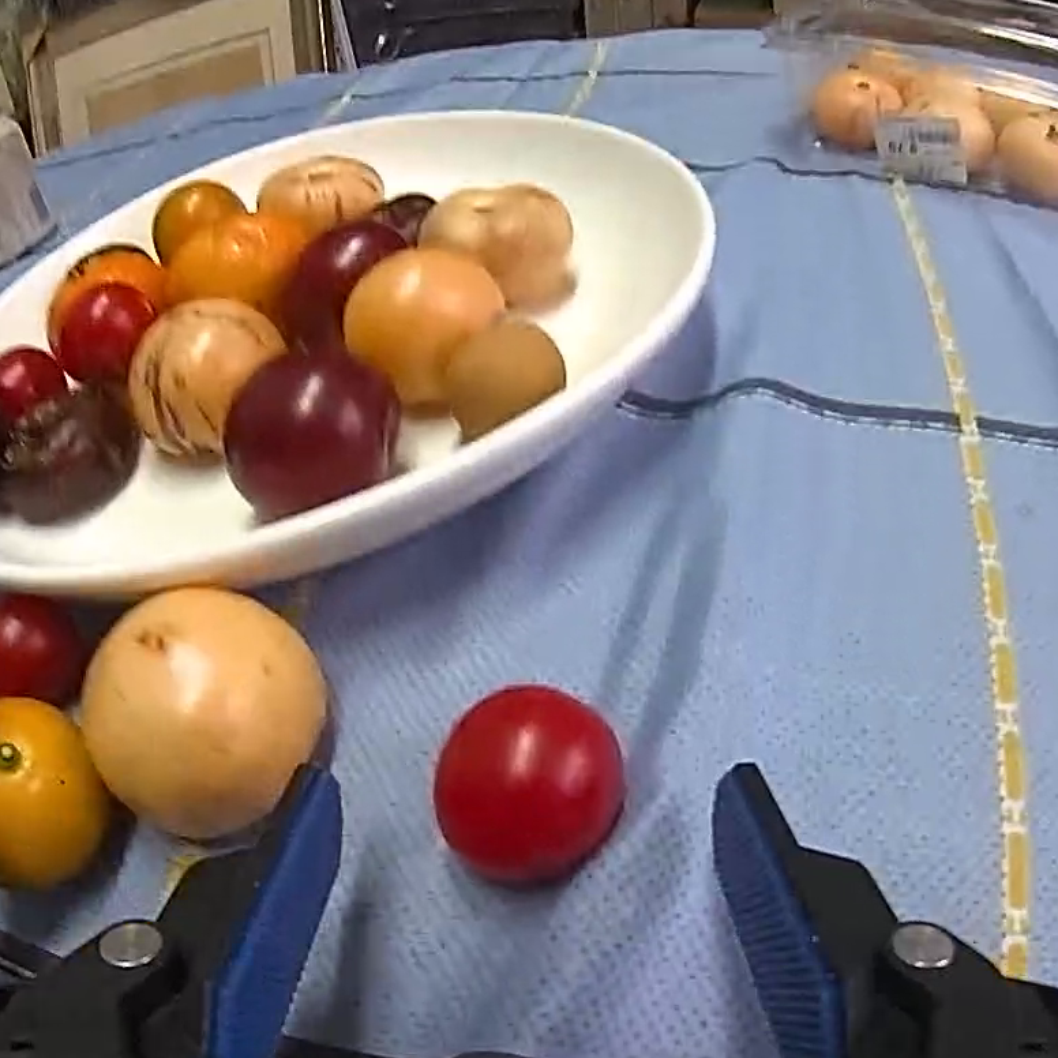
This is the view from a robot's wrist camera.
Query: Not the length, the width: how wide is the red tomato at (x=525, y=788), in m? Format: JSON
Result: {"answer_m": 0.03}
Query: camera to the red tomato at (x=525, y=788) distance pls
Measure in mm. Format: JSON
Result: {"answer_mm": 122}
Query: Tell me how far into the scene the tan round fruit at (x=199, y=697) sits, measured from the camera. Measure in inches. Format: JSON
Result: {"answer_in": 5}
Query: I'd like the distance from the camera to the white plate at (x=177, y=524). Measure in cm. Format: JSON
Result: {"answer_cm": 20}
